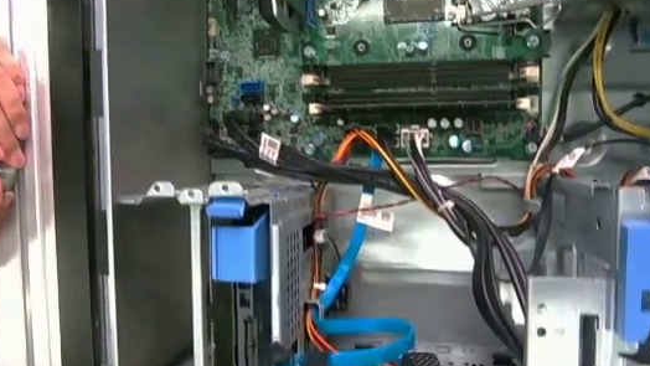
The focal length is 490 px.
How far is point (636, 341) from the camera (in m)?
0.19
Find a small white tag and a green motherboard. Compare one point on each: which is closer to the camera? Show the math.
Small white tag: pixel (381, 220), depth: about 31.9 cm
Green motherboard: pixel (365, 42), depth: about 35.7 cm
Depths: 31.9 < 35.7
Answer: small white tag
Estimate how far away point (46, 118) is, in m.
0.44
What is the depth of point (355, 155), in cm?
34.7
